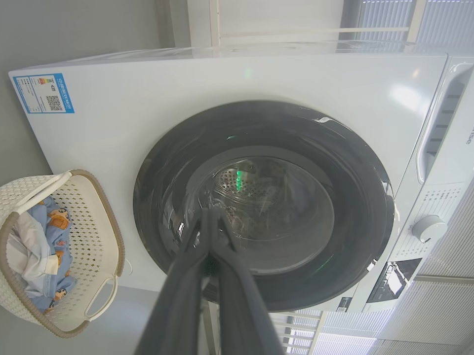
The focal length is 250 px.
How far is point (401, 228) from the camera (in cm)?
45.7
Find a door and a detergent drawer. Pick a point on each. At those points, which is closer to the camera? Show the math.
Door: pixel (359, 187), depth ~ 38.7 cm
Detergent drawer: pixel (448, 123), depth ~ 34.0 cm
Depths: 34.0 < 38.7
Answer: detergent drawer
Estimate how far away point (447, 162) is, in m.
0.37
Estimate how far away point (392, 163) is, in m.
0.38
